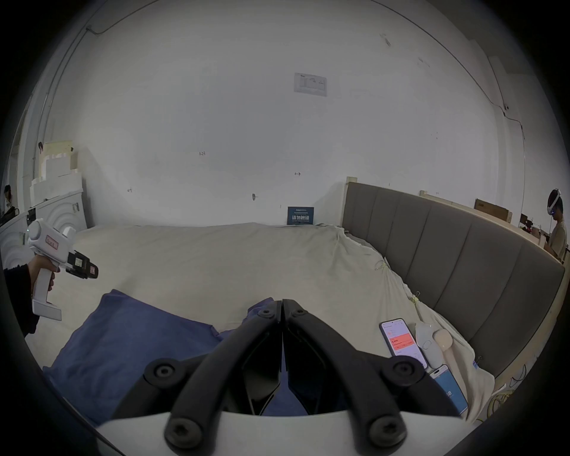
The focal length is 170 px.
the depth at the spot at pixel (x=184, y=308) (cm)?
36
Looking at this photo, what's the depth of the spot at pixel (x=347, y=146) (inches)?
39
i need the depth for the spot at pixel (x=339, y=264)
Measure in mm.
599
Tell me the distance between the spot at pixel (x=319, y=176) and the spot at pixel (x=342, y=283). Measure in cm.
76
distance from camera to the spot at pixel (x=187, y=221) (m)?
1.03
